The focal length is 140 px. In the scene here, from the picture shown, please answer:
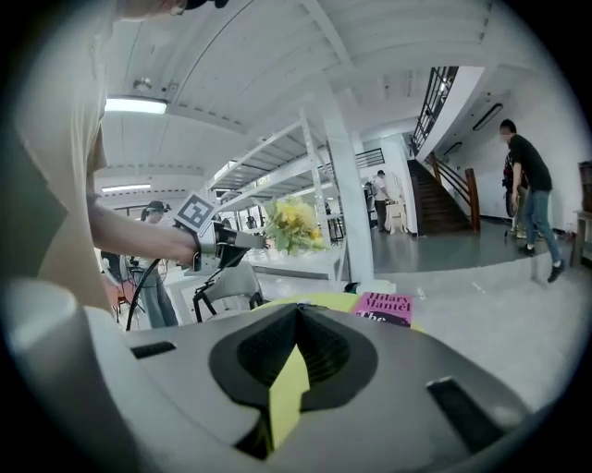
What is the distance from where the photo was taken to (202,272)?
0.234 m

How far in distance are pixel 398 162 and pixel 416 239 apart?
190.1cm

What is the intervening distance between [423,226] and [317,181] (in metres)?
2.951

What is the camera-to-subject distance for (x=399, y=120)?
4698 mm

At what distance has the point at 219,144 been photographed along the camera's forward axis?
242.9cm

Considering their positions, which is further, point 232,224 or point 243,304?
point 232,224

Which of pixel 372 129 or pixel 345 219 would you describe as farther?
pixel 372 129

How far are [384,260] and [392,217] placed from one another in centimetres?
220.2

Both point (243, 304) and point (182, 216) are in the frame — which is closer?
point (182, 216)

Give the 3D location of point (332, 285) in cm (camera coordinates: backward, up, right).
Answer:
(-111.3, -43.5, 30.2)

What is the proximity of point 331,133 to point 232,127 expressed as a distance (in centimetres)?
171.3

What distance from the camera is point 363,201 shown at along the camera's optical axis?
1306 mm

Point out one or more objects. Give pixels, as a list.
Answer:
- flowers (293, 224)
- person (531, 196)

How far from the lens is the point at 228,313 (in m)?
1.010

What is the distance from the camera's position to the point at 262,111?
1816 mm

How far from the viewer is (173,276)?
97.6 centimetres

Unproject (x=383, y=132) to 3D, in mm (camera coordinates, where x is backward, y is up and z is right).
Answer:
(-5887, 5491, 4719)

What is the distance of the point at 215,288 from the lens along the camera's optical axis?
38.96 inches
